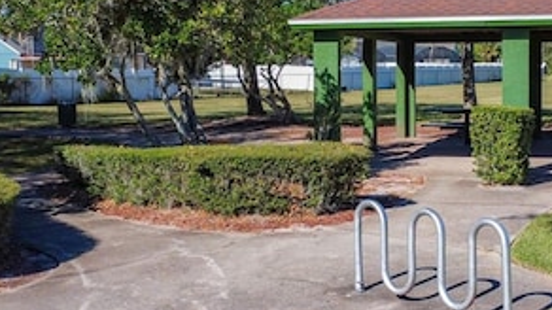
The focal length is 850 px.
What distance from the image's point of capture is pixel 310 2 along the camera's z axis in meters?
21.8

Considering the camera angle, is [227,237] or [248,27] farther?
[248,27]

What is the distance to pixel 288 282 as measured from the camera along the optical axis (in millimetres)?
7246

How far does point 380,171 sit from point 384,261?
753cm

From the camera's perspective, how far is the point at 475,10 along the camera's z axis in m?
13.9

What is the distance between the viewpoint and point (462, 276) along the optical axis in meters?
7.17

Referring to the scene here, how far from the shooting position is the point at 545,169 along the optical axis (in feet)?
45.5

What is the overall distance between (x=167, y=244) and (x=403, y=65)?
12021 millimetres

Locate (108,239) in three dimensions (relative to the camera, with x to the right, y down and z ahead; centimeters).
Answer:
(-174, 88, 930)

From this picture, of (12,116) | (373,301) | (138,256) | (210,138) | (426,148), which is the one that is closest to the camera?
(373,301)

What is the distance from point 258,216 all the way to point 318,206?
0.70 metres

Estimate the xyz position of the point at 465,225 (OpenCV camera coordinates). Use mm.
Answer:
(2097, 788, 9236)

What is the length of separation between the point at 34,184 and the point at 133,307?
7.74 meters

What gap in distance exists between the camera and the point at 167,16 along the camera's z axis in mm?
12170

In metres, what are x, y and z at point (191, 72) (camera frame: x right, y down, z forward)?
(-1.48, -1.47, 15.42)

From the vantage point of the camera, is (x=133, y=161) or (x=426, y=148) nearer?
(x=133, y=161)

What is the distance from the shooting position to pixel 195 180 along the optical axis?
1010 centimetres

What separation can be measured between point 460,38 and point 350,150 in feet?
34.5

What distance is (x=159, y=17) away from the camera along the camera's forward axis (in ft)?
40.1

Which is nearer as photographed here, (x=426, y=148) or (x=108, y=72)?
(x=108, y=72)

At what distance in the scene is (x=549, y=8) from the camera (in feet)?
44.7

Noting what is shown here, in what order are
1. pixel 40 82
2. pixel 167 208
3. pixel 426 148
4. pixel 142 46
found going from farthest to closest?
1. pixel 40 82
2. pixel 426 148
3. pixel 142 46
4. pixel 167 208

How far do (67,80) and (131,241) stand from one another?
3385cm
